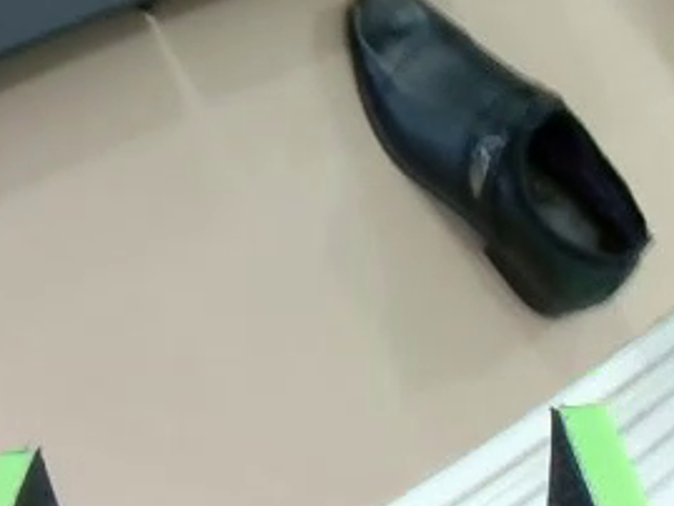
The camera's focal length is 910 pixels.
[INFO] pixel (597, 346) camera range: 61.5 cm
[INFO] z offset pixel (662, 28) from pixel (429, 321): 13.3 cm
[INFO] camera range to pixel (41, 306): 52.5 cm
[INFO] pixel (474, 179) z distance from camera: 55.7 cm
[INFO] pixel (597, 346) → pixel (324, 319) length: 19.6 cm
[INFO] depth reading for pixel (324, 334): 56.8 cm
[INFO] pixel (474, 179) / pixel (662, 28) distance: 28.9 cm
